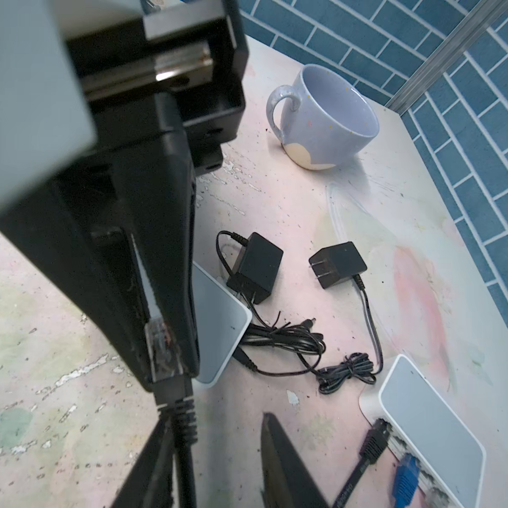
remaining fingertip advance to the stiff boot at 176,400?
Approximately 9 millimetres.
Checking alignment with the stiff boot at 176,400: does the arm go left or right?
Left.
